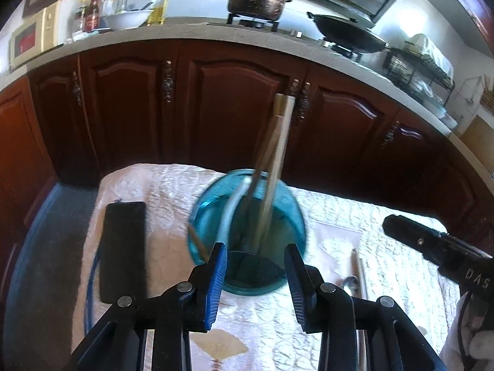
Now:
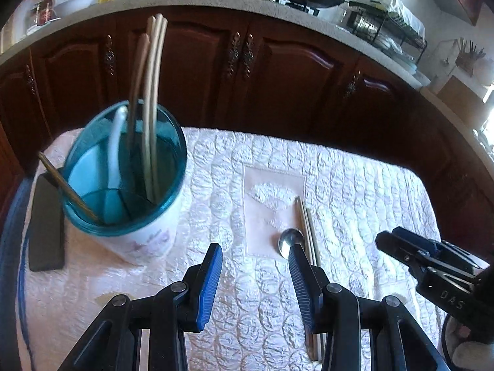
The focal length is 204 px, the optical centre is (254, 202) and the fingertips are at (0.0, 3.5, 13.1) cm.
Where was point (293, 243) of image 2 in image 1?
[352, 287]
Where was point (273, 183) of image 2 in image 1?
[337, 238]
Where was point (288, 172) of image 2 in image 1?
[349, 229]
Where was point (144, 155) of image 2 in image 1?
[260, 221]
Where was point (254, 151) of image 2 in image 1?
[326, 210]
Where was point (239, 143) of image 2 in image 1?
[315, 203]
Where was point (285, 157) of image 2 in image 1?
[347, 216]
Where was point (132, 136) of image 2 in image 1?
[250, 201]
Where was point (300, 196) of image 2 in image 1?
[356, 248]
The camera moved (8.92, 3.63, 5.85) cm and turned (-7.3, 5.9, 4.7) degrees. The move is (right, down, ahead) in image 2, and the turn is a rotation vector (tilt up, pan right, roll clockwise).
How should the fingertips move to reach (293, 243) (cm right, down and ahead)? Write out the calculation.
Match in image 1: (352, 287)
Lens distortion: too large to triangulate
Depth ≈ 27.0 cm
Right of the camera ≈ 5.3 cm
Down from the camera ≈ 5.6 cm
Offset = (right, down, depth) - fingertips = (5.3, 5.6, 27.0) - (0.0, 3.5, 13.1) = (5.3, 2.1, 13.9) cm
Between the fingers? no
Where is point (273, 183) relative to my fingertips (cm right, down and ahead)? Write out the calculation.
Match in image 1: (337, 238)
Lens distortion: too large to triangulate
Depth ≈ 30.5 cm
Right of the camera = (x - centre x) × depth / focal length = (273 - 254) × 30.5 / 204 = 2.8 cm
Down from the camera = (y - centre y) × depth / focal length = (183 - 202) × 30.5 / 204 = -2.8 cm
Offset = (right, down, depth) - fingertips = (2.8, -2.8, 30.5) - (0.0, 3.5, 13.1) = (2.8, -6.3, 17.4) cm
Between the fingers? no
